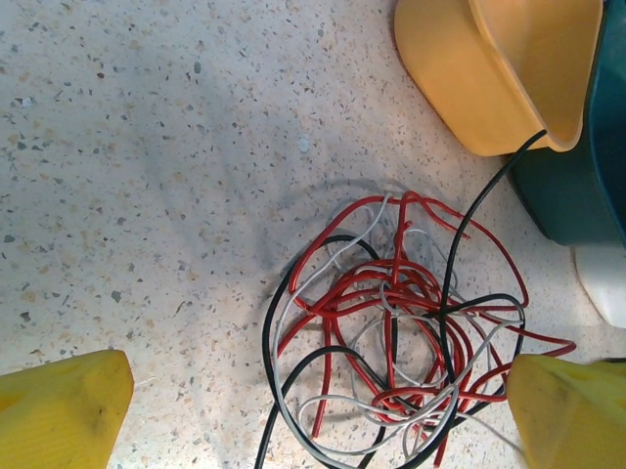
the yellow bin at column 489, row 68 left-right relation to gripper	right
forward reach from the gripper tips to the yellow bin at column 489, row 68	17.4 cm
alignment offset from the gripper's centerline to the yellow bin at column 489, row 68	9.8 cm to the right / 5.9 cm up
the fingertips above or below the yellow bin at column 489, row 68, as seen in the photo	below
